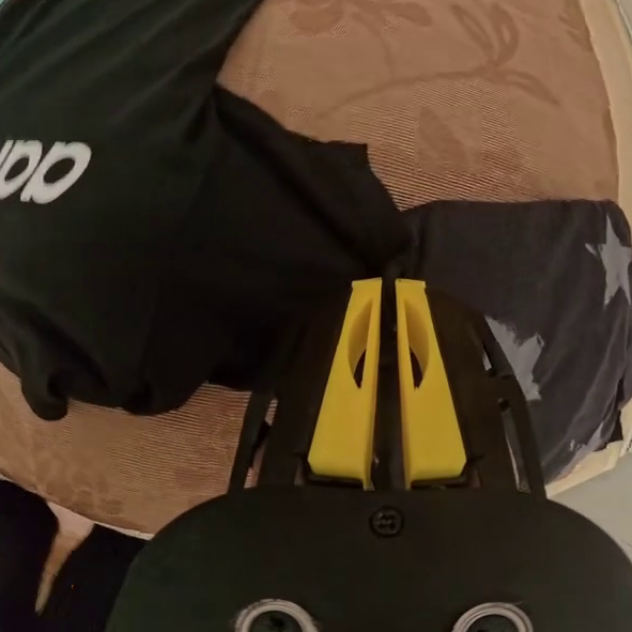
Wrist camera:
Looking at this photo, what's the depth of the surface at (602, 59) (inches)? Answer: 7.1 in
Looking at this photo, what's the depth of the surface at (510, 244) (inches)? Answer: 6.1 in
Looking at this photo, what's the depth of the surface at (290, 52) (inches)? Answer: 7.4 in
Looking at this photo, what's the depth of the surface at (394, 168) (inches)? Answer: 8.2 in
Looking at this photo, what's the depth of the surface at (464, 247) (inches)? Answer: 6.0 in
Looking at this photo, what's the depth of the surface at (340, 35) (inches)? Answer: 7.4 in
